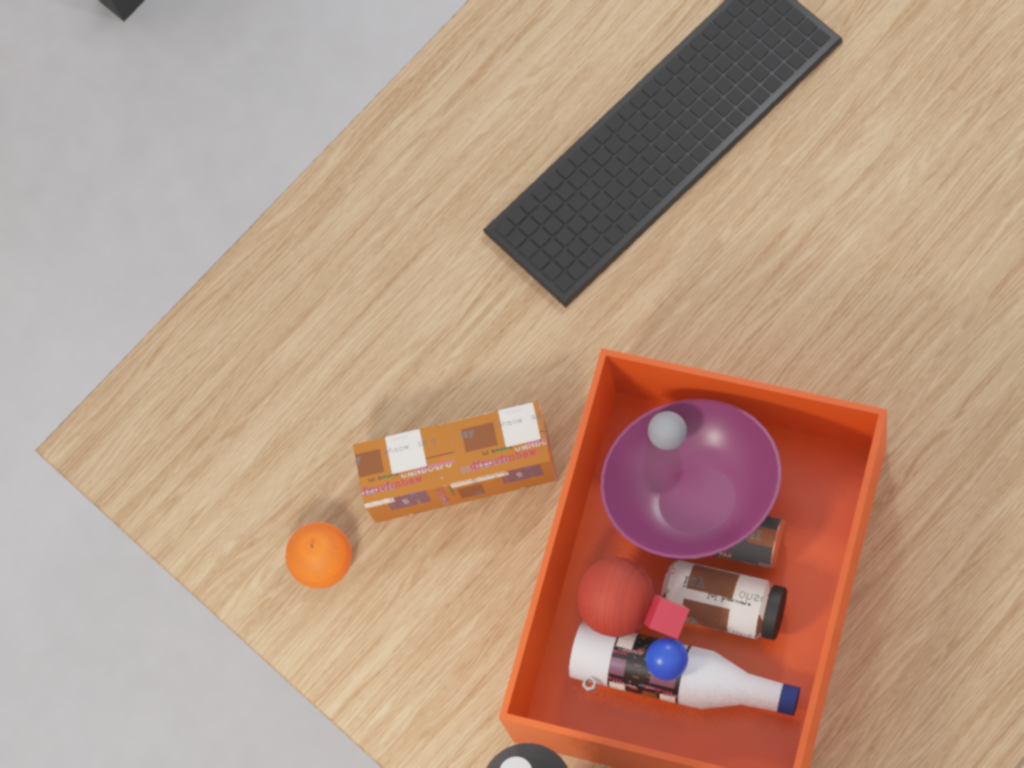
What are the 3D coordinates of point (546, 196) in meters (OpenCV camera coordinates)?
(0.038, -0.206, 2.891)

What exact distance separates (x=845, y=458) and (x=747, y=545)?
15.5 cm

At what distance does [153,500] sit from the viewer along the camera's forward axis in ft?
9.356

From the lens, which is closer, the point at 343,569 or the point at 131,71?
the point at 343,569

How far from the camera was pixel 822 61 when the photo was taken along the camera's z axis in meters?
2.917

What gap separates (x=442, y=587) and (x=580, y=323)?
0.327 metres

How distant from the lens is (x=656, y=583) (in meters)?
2.744

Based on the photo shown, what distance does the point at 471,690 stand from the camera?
2736 millimetres

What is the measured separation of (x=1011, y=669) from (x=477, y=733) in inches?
21.68

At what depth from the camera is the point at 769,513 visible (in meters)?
2.753

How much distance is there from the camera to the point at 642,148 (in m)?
2.895

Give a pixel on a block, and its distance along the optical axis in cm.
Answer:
(666, 616), 261.8 cm

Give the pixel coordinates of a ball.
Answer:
(667, 659)

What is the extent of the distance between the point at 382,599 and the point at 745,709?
0.402 meters

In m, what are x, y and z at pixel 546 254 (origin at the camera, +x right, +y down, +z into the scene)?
(0.038, -0.142, 2.871)

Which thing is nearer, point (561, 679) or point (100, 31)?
point (561, 679)

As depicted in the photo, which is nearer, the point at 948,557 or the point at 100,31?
the point at 948,557

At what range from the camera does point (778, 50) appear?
2912mm

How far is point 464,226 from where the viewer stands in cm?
291.0
